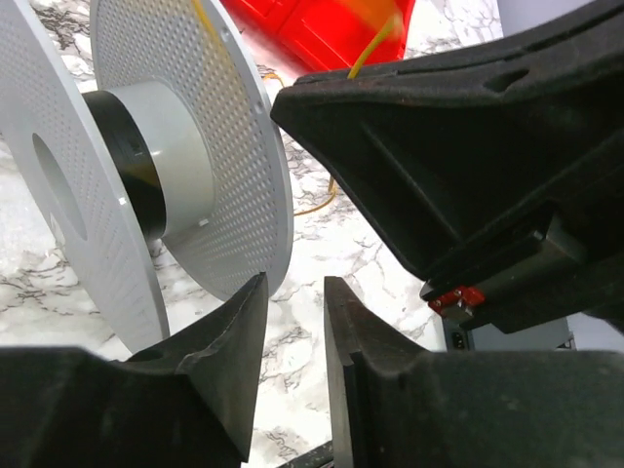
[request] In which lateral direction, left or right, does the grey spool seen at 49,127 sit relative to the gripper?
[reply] Hmm, left.
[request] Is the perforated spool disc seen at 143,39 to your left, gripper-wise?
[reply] Yes
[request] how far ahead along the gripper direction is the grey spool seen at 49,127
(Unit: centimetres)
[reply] Roughly 3.9 cm.
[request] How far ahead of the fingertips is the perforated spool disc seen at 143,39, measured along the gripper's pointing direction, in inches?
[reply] Roughly 4.6 in.
